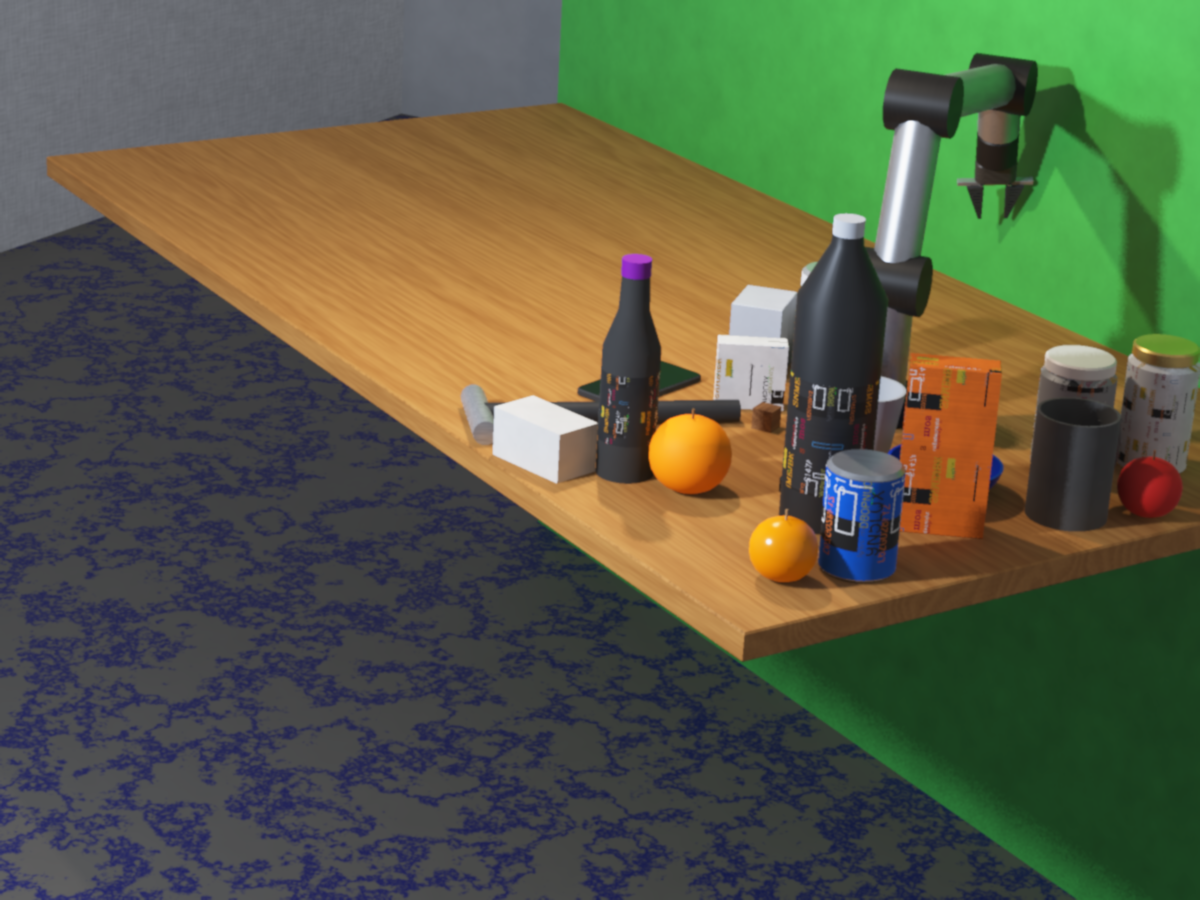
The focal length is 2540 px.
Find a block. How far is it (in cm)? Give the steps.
Pixel: (545, 439)
Opposite edges: (494, 418), (595, 460)
Span in the image = sqrt((595 - 494)**2 + (460 - 418)**2) = 109 px
Real span ~ 11.4 cm
Distance = focal length * real span / span in the image = 2540 * 11.4 / 109 = 265.7 cm
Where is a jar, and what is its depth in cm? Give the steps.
Pixel: (1159, 399)
Opposite edges: (1151, 455), (1168, 335)
Span in the image = sqrt((1168 - 1151)**2 + (455 - 335)**2) = 121 px
Real span ~ 12.7 cm
Distance = focal length * real span / span in the image = 2540 * 12.7 / 121 = 266.6 cm
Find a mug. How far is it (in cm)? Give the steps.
Pixel: (1072, 463)
Opposite edges: (1066, 530), (1082, 398)
Span in the image = sqrt((1082 - 1066)**2 + (530 - 398)**2) = 133 px
Real span ~ 13.9 cm
Distance = focal length * real span / span in the image = 2540 * 13.9 / 133 = 265.5 cm
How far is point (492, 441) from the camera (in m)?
2.667
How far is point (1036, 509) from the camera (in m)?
2.544
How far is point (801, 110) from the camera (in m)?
3.508
